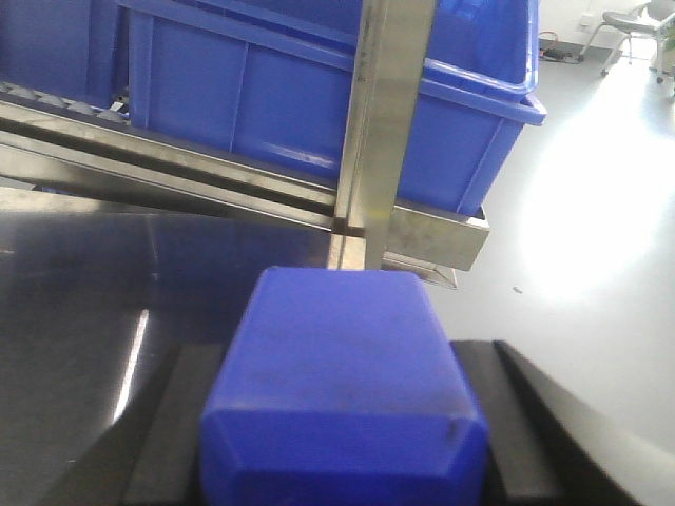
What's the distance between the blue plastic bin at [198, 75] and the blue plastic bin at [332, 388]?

~552 mm

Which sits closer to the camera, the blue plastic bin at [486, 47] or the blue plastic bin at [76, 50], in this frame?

Closer: the blue plastic bin at [76, 50]

